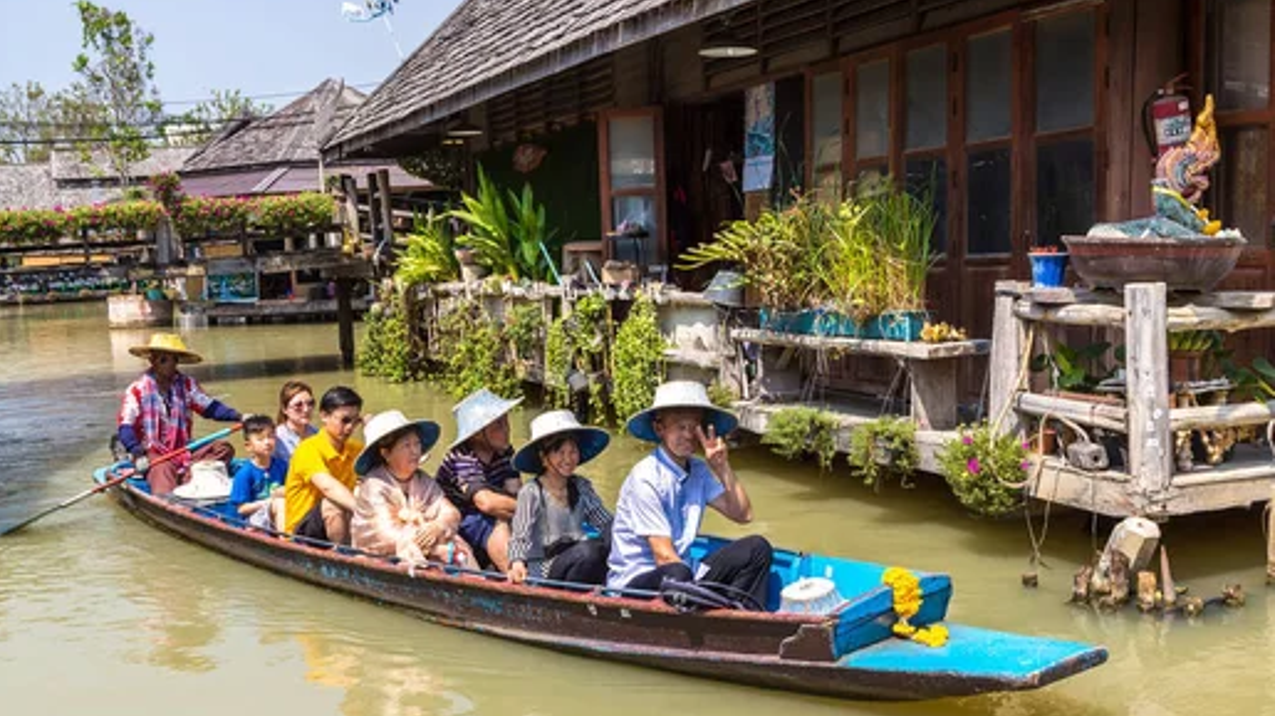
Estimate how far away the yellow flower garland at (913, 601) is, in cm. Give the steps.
Edge pixels: (887, 568), (934, 647)
Physical span ≈ 37.5 cm
Apparent span = √((934 - 887)² + (647 - 568)²) = 92 px
Focal length ≈ 1370 px
Depth = focal length × physical span / apparent span = 1370 × 37.5 / 92 = 558.4 cm
